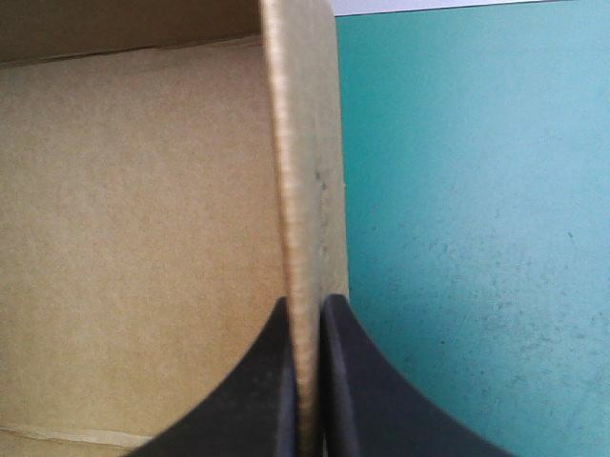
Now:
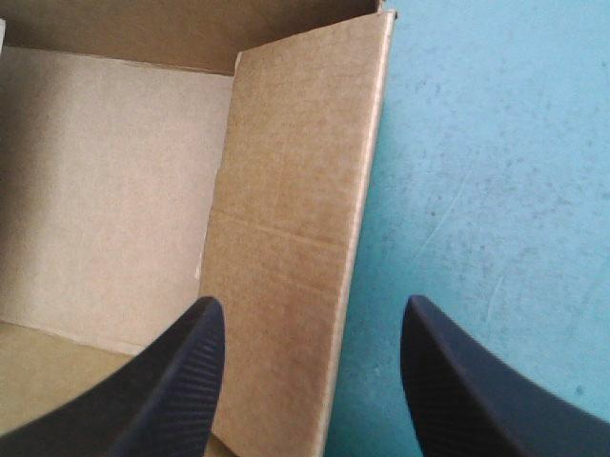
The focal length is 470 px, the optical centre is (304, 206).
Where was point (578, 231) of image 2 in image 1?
[558, 365]
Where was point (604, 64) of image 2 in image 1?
[570, 234]
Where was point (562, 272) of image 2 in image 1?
[548, 399]
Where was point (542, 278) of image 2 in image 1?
[531, 403]
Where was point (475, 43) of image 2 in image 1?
[471, 218]
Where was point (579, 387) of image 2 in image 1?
out of view
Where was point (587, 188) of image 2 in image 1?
[564, 329]
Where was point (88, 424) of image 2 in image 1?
on the gripper
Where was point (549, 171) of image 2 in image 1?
[532, 314]
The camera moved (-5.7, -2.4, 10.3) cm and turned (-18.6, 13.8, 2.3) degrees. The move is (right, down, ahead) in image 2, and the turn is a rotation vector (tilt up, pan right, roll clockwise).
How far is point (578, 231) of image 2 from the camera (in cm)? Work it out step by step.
Same point in image 1: (558, 365)
Lens distortion: small
Without the rotation = (558, 365) rotated by (18.6, -13.8, -2.3) degrees = (420, 193)
Disparity in x = 420 - 578 = -158 px
Pixels from centre = 420 - 304 = 116 px
Depth = (focal length * move right - pixels from centre * move ahead) / disparity = (470 * (-5.7) - 116 * 10.3) / (-158) = (-2679 - 1194.8) / (-158) = -3873.8 / (-158) = 24.5 cm
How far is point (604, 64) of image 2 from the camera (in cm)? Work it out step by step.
Same point in image 1: (570, 234)
Lens distortion: small
Without the rotation = (570, 234) rotated by (18.6, -13.8, -2.3) degrees = (440, 75)
Disparity in x = 440 - 604 = -164 px
Pixels from centre = 440 - 304 = 136 px
Depth = (focal length * move right - pixels from centre * move ahead) / disparity = (470 * (-5.7) - 136 * 10.3) / (-164) = (-2679 - 1400.8) / (-164) = -4079.8 / (-164) = 24.9 cm
